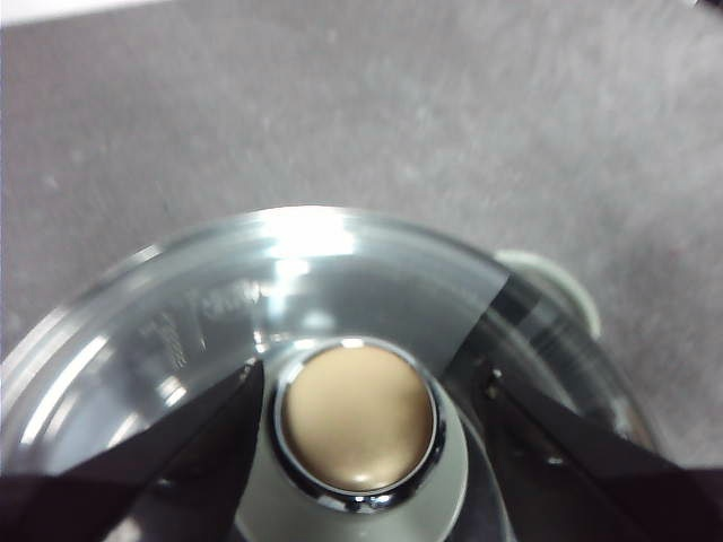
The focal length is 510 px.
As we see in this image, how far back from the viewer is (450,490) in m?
0.141

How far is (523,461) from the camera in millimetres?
97

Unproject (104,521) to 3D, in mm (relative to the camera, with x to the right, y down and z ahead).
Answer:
(-33, 31, 63)

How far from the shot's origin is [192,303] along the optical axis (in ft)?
0.711

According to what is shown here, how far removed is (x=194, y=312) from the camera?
21.7 cm

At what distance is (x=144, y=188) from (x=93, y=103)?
11.3 cm

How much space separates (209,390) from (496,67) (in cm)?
55.6

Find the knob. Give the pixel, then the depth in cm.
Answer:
[358, 418], 12.8 cm

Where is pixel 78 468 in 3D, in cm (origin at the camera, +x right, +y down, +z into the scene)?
(-4.5, 3.0, 7.9)

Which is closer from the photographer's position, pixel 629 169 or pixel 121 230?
pixel 121 230

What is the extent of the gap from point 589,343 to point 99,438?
0.652ft

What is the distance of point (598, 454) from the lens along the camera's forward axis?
0.083 m

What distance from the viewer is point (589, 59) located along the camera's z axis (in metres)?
0.609

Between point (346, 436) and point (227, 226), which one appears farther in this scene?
point (227, 226)

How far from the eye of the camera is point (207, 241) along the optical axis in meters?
0.221

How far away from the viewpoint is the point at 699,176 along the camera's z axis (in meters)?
0.513

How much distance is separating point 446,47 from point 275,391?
1.777 ft

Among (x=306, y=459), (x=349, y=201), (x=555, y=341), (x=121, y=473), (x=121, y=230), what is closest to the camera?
(x=121, y=473)
